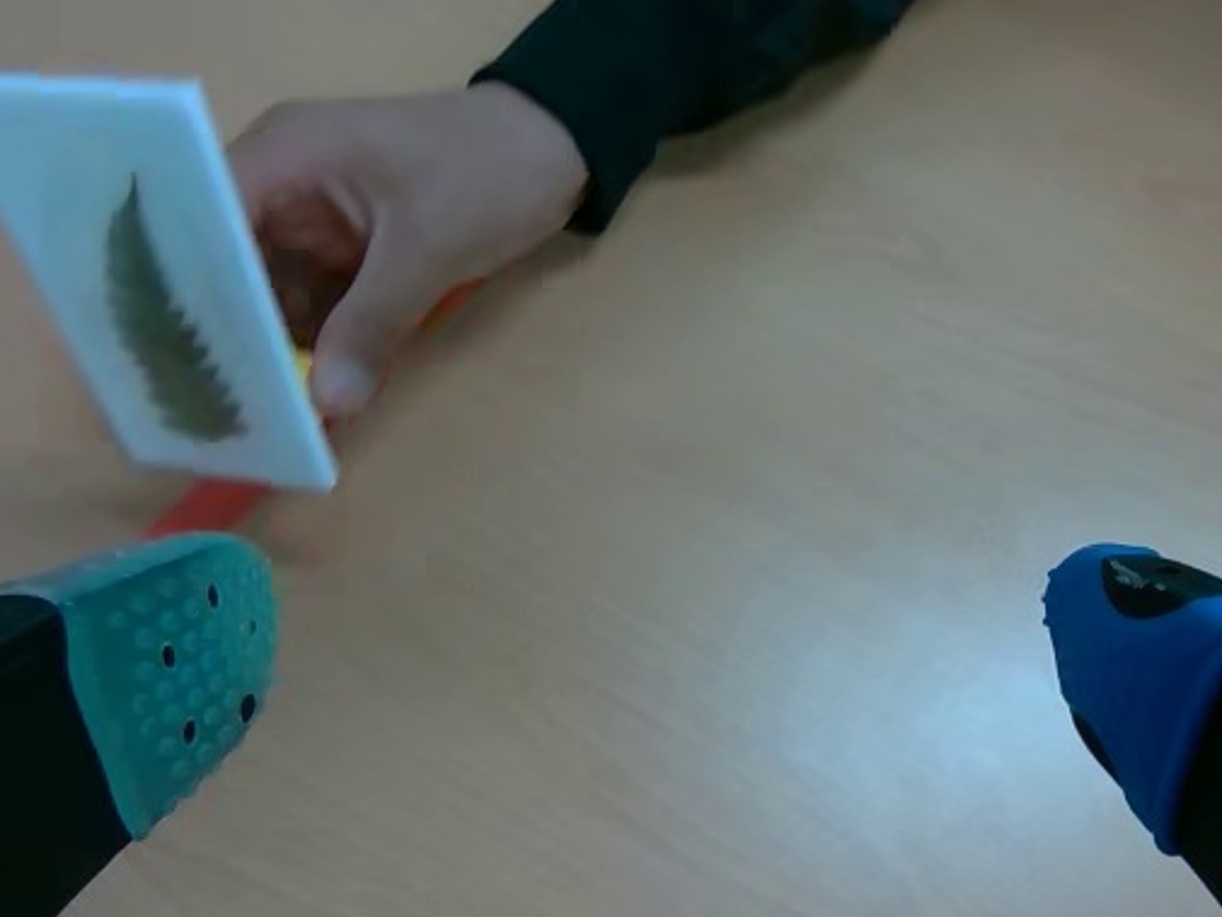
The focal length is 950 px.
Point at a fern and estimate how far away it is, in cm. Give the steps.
Pixel: (185, 383)
Opposite edges: (111, 222), (209, 440)
Size in pixels = sqrt((209 - 111)**2 + (440 - 222)**2) = 239 px
Actual size ~ 6.2 cm
Depth = focal length * actual size / size in pixels = 950 * 6.2 / 239 = 24.6 cm
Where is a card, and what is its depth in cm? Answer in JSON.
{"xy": [102, 172], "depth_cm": 21.4}
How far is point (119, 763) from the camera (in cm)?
9.1
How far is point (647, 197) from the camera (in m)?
0.395
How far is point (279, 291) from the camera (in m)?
0.303
